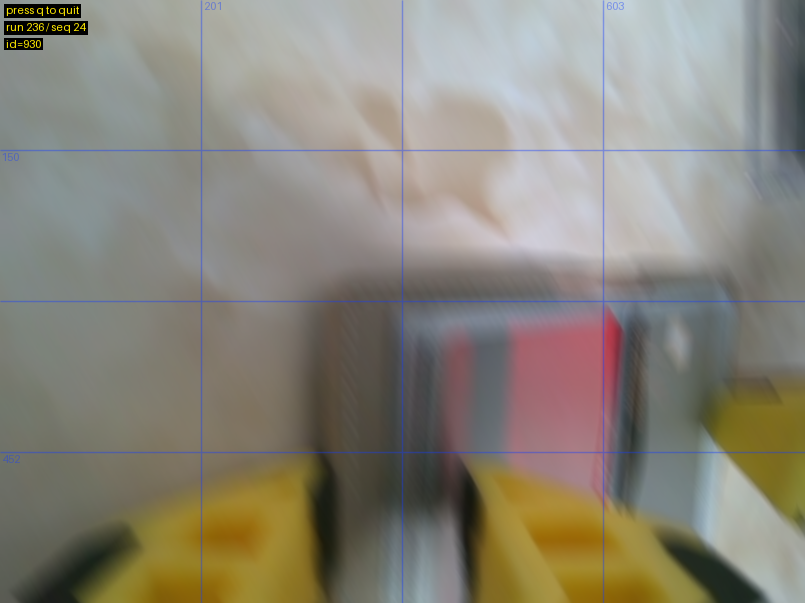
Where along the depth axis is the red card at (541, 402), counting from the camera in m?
0.116 metres
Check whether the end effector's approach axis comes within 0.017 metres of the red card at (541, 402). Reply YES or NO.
NO
